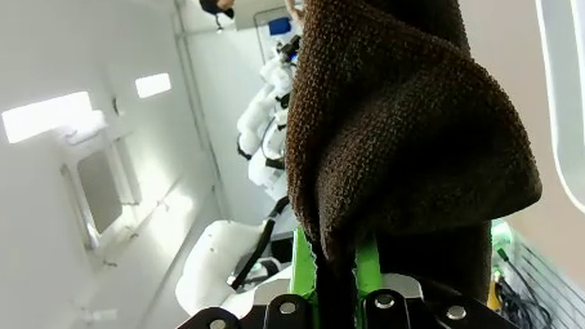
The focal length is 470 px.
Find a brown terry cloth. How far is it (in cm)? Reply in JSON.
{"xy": [402, 116], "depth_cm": 12.3}
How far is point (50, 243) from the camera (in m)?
2.141
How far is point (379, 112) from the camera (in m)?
0.125
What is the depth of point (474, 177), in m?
0.125
